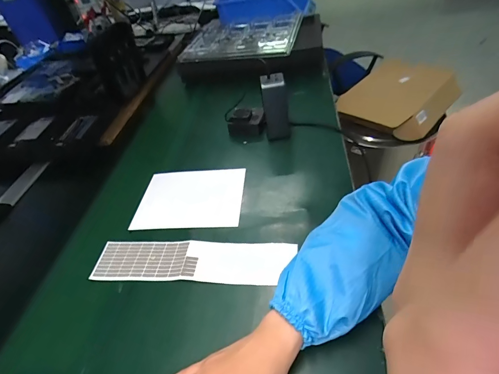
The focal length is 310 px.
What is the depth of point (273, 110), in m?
0.620
